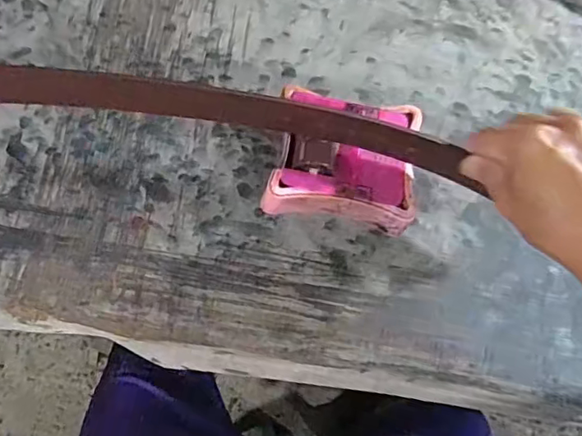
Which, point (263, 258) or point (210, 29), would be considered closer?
point (263, 258)

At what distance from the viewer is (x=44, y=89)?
0.38 metres

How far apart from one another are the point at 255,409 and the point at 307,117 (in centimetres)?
83.8

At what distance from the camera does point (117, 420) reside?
556 mm

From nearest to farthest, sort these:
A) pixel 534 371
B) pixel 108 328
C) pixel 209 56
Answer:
pixel 108 328, pixel 534 371, pixel 209 56

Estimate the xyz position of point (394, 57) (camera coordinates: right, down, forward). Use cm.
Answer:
(9.2, -14.9, 53.6)

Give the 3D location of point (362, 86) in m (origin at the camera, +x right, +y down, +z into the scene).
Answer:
(0.061, -0.118, 0.516)

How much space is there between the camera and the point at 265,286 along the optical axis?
42.9cm

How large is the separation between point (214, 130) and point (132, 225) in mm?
113

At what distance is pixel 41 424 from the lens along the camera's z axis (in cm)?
105.2

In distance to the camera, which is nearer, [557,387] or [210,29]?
[557,387]

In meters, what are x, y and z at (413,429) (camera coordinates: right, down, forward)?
(0.134, 0.242, 0.640)

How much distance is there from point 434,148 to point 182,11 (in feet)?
0.87

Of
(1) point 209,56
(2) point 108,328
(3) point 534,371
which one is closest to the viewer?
(2) point 108,328

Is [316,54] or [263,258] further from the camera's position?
[316,54]

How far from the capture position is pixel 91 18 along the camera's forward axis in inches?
19.38

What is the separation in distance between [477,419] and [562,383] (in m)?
0.21

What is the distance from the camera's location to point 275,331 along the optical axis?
0.42 metres

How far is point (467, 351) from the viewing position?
0.44 m

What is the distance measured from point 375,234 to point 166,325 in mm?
187

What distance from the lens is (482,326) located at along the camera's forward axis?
1.500 ft

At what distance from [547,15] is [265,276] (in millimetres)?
388

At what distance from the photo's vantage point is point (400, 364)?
0.43 m
